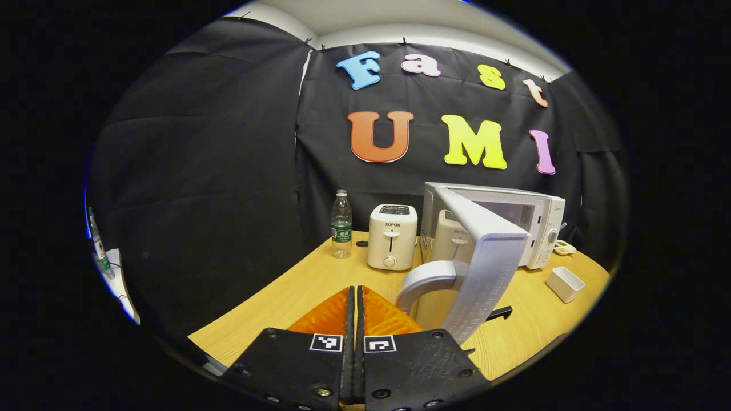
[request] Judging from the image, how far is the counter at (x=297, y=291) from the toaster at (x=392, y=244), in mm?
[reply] The direct distance between the counter at (x=297, y=291) and the toaster at (x=392, y=244) works out to 244mm.
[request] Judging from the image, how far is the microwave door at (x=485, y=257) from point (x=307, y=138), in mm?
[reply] The direct distance between the microwave door at (x=485, y=257) and point (x=307, y=138) works out to 856mm.
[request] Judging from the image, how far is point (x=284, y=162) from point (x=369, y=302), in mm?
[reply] The direct distance between point (x=284, y=162) and point (x=369, y=302) works out to 769mm.
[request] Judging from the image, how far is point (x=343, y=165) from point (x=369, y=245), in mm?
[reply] The direct distance between point (x=343, y=165) and point (x=369, y=245) works out to 484mm.
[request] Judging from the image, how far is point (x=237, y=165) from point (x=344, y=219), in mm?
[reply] The direct distance between point (x=237, y=165) and point (x=344, y=219) works out to 475mm.
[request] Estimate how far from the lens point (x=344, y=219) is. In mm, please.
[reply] The distance between the lens and point (x=344, y=219) is 481mm.
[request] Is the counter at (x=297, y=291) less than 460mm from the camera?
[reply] yes
